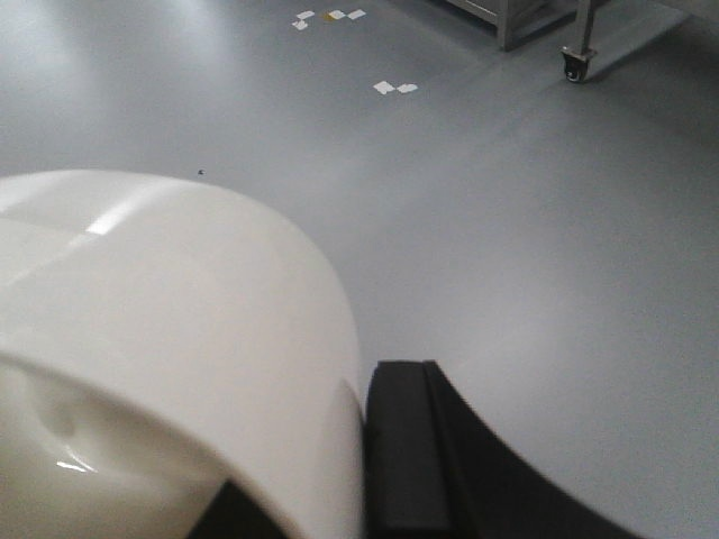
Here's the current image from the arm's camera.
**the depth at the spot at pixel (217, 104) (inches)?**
75.3 inches

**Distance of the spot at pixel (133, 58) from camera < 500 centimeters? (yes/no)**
Yes

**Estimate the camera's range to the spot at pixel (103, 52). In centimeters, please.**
225.5 centimeters

